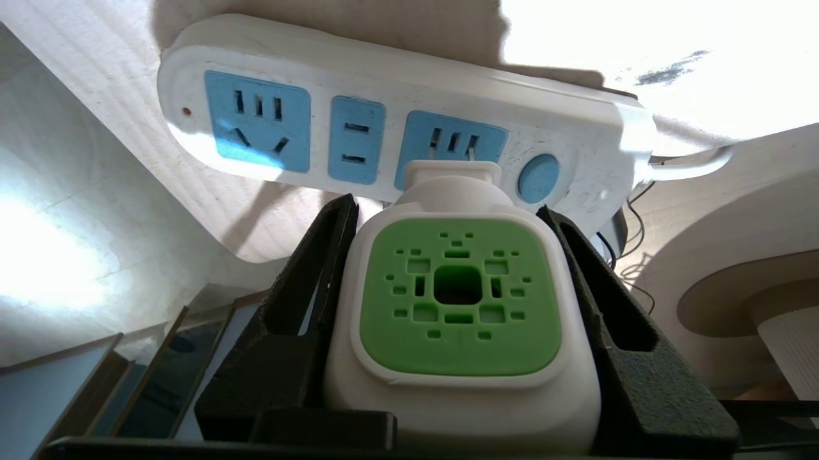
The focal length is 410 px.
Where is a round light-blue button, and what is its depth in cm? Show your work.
Position in the image: (538, 178)
Edges: (524, 200), (552, 155)
Size in the image = √((552 - 524)² + (200 - 155)²) = 53 px
Real size ≈ 2.1 cm
Distance = focal length · real size / size in the image = 410 · 2.1 / 53 = 16.2 cm
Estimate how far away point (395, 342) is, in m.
0.07
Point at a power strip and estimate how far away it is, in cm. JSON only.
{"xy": [383, 121], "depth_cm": 15.0}
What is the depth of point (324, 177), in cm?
16.9
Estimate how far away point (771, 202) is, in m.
1.05
